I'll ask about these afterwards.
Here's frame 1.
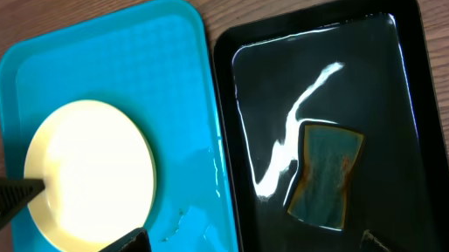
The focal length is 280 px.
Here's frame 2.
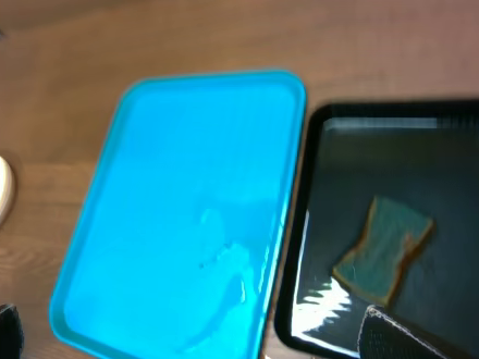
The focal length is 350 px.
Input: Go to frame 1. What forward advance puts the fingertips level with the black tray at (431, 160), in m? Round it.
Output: 0.15 m
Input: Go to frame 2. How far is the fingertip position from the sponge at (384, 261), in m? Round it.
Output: 0.29 m
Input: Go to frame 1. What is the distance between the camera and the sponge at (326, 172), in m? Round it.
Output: 0.26 m
